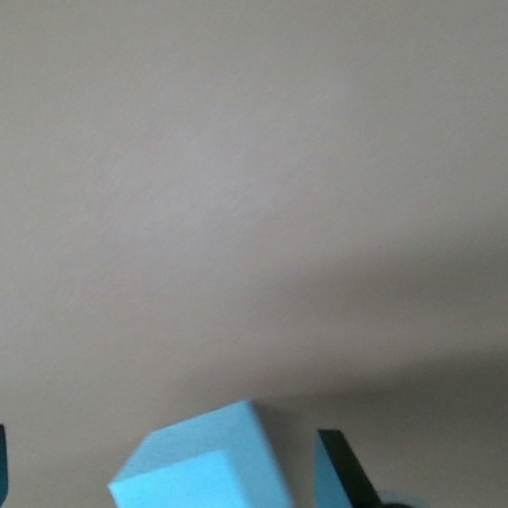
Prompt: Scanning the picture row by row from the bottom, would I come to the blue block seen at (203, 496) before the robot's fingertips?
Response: Yes.

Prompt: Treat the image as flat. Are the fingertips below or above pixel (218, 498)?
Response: The fingertips appear above pixel (218, 498) in the image.

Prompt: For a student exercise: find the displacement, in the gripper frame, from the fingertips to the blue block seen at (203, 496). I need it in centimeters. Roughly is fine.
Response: That's 1 centimeter to the right, 4 centimeters down and 4 centimeters forward.

